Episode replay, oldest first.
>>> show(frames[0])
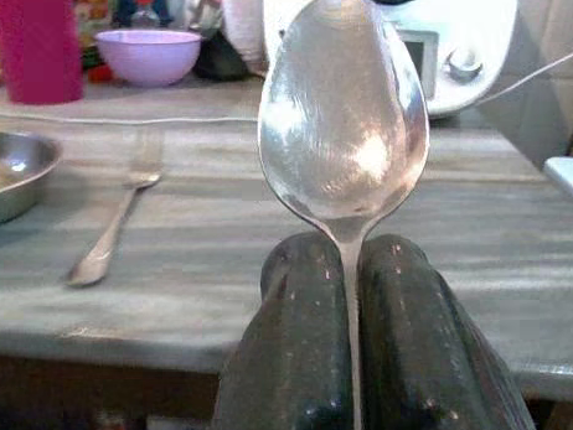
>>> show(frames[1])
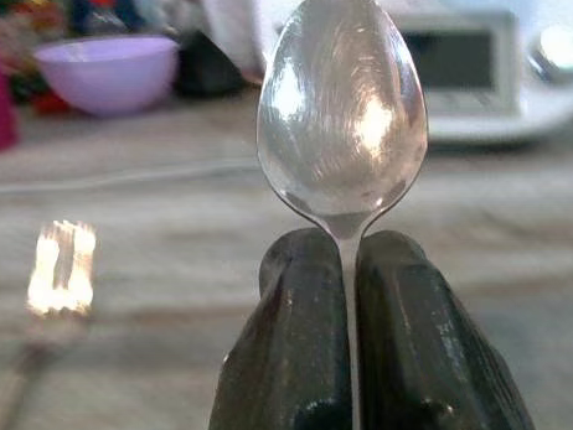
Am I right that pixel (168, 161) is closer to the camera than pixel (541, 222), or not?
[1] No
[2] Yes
[1]
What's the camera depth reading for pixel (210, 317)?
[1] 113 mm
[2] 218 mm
[2]
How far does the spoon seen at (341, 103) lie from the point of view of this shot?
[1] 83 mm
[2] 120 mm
[2]
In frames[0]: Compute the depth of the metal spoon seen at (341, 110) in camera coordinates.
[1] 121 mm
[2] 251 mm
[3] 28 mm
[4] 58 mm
[1]
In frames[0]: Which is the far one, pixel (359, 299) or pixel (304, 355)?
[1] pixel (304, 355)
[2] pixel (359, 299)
[2]
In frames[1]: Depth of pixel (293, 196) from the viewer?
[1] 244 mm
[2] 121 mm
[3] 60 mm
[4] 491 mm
[2]
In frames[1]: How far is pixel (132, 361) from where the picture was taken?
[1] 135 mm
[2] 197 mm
[2]
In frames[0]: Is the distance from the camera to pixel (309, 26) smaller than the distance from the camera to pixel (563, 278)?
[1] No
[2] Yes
[2]
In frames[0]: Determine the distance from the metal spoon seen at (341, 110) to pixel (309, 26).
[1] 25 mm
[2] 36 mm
[1]
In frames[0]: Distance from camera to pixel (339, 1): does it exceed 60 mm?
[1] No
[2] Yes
[2]
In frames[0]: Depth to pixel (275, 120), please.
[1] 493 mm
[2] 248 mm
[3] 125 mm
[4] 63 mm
[3]
